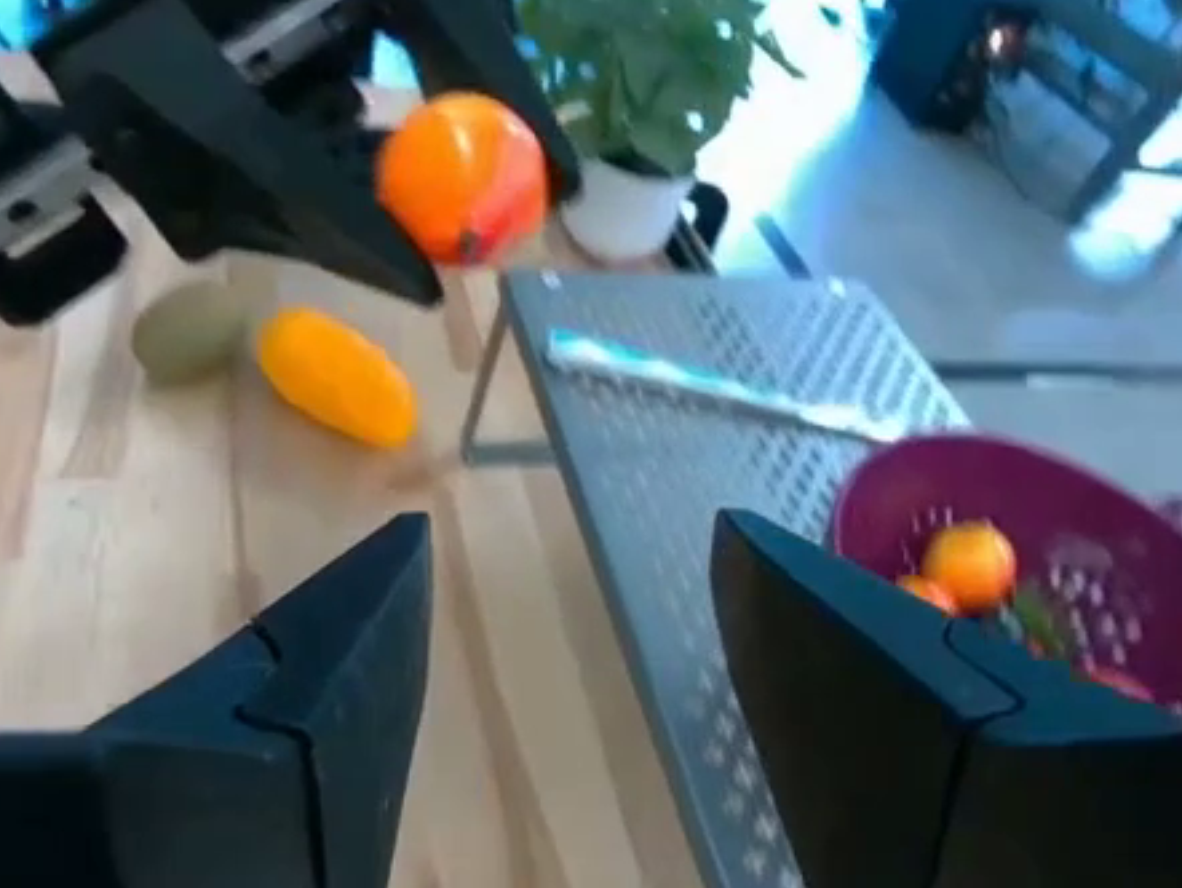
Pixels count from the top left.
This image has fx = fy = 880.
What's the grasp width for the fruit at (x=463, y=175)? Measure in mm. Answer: Approximately 28 mm.
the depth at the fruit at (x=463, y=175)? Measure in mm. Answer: Approximately 146 mm.
